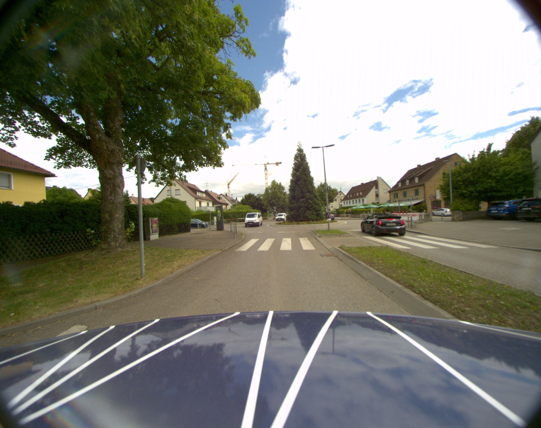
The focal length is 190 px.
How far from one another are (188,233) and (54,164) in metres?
9.57

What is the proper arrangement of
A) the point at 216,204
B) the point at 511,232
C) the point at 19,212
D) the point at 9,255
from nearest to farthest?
1. the point at 9,255
2. the point at 19,212
3. the point at 511,232
4. the point at 216,204

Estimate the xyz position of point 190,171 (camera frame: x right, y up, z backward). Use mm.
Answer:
(-4032, 2228, -9468)

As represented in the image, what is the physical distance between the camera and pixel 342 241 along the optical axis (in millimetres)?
10680

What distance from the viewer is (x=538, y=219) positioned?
12.7 metres

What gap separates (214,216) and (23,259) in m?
31.4

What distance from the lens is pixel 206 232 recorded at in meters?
17.9

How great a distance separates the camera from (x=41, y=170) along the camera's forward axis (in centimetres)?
1923

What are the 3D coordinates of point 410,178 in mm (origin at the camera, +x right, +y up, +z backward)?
(33287, 8834, -45394)

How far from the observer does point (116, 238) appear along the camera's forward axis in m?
6.59

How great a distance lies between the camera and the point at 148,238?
11.9 m

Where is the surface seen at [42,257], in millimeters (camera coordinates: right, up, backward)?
(-8570, -1550, -7111)

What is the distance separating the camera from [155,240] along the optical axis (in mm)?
12397

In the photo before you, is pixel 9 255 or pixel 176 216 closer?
pixel 9 255

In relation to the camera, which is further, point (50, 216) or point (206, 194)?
point (206, 194)

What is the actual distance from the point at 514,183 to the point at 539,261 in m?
17.9

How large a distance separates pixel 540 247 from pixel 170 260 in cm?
1365

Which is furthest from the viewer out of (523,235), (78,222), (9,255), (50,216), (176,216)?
(176,216)

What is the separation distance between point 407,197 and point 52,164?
185ft

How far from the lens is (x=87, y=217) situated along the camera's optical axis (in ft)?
29.0

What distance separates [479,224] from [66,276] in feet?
75.7

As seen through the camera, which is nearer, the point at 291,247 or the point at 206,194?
the point at 291,247

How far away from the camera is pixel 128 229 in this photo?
6.88 metres
